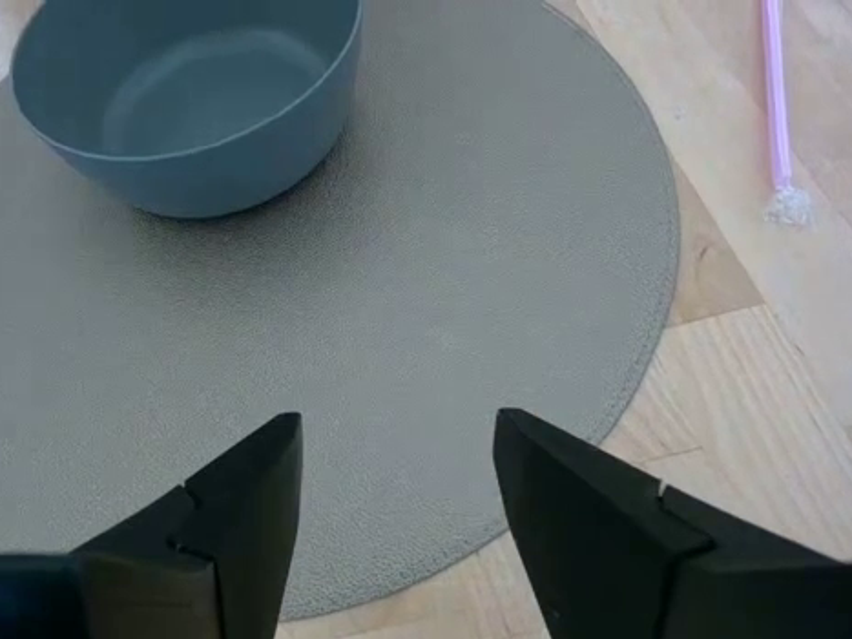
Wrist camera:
Input: Would someone who claims the grey-blue bowl at <185, 97> lies left of the image centre be mistaken?
Output: No.
Input: In the camera view, which side of the pink-handled utensil at <789, 209>, left or right, faces away from the gripper?
Output: Right.
